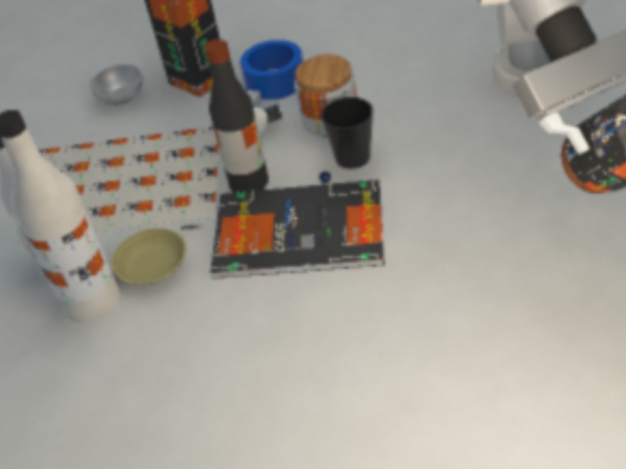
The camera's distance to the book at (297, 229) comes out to 1.19m.
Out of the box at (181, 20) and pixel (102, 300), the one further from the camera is the box at (181, 20).
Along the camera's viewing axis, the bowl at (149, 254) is 1.21m out.
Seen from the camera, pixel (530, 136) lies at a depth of 1.28m.
